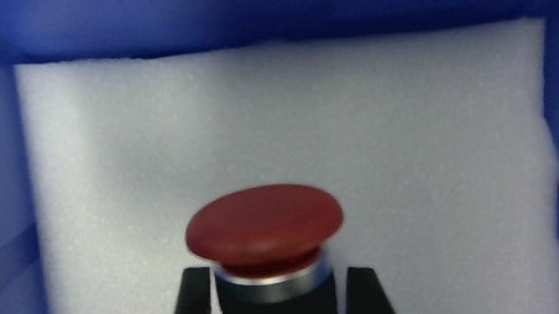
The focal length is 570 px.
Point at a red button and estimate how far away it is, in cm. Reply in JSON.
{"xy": [261, 230], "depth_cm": 13.5}
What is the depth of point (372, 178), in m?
0.196
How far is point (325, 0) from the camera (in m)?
0.174
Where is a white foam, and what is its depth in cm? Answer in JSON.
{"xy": [421, 127], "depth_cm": 19.5}
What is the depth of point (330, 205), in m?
0.143
